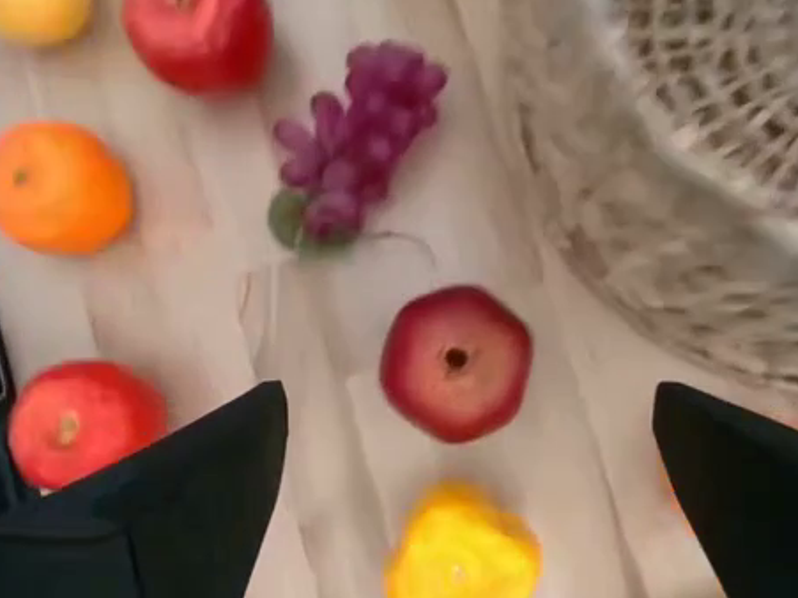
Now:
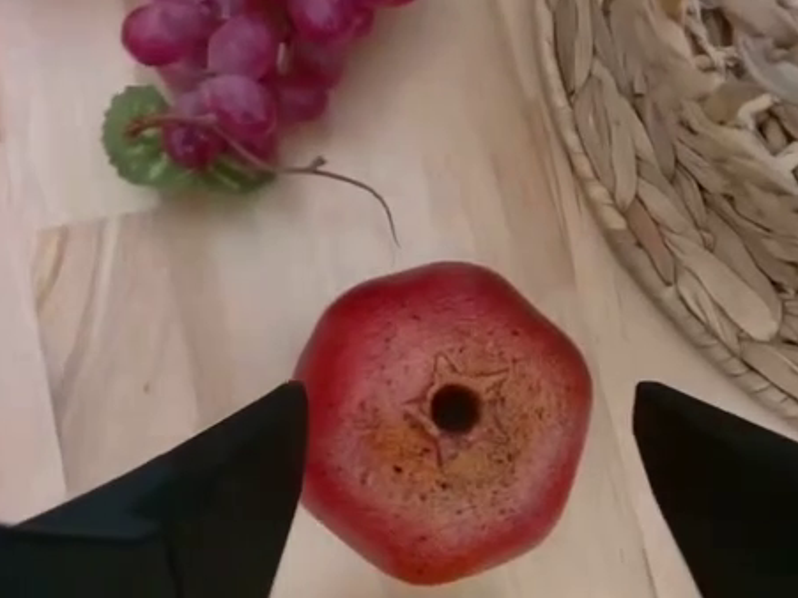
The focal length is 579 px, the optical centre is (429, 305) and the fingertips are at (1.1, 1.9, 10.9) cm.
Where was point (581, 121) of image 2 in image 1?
[542, 183]
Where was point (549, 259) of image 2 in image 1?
[526, 269]
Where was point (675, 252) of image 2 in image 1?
[602, 260]
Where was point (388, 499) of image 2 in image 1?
[430, 401]
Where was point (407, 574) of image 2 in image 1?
[444, 437]
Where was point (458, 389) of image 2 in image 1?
[457, 350]
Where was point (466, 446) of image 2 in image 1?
[463, 374]
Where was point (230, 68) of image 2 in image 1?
[334, 186]
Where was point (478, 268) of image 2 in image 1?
[472, 287]
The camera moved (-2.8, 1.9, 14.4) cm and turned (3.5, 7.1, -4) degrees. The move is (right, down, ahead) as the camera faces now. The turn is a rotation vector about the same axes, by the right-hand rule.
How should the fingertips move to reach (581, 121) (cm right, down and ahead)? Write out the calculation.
Same point in image 1: (542, 183)
Lens distortion: small
Without the rotation = (542, 183) rotated by (-3.5, -7.1, 4) degrees = (475, 227)
Parallax in x = 475 − 581 = -106 px
Pixels from centre = 475 − 429 = 46 px
Depth = (focal length × move right − pixels from centre × move ahead) / parallax = (579 × (-2.8) − 46 × 14.4) / (-106) = (-1621.2 − 662.4) / (-106) = -2283.6 / (-106) = 21.5 cm
Right of the camera = (x − centre x) × depth / focal length = (581 − 429) × 21.5 / 579 = 5.6 cm
Down from the camera = (y − centre y) × depth / focal length = (121 − 305) × 21.5 / 579 = -6.8 cm
From the fingertips = (right, down, depth) − fingertips = (5.6, -6.8, 21.5) − (1.1, 1.9, 10.9) = (4.5, -8.7, 10.6) cm
Between the fingers? no
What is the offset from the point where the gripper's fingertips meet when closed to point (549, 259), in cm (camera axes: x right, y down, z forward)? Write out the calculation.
Same point in image 1: (526, 269)
Lens distortion: small
Without the rotation = (526, 269) rotated by (-3.5, -7.1, 4) degrees = (454, 309)
Parallax in x = 454 − 549 = -95 px
Pixels from centre = 454 − 429 = 25 px
Depth = (focal length × move right − pixels from centre × move ahead) / parallax = (579 × (-2.8) − 25 × 14.4) / (-95) = (-1621.2 − 360) / (-95) = -1981.2 / (-95) = 20.9 cm
Right of the camera = (x − centre x) × depth / focal length = (549 − 429) × 20.9 / 579 = 4.3 cm
Down from the camera = (y − centre y) × depth / focal length = (259 − 305) × 20.9 / 579 = -1.7 cm
From the fingertips = (right, down, depth) − fingertips = (4.3, -1.7, 20.9) − (1.1, 1.9, 10.9) = (3.2, -3.6, 10.0) cm
Between the fingers? no
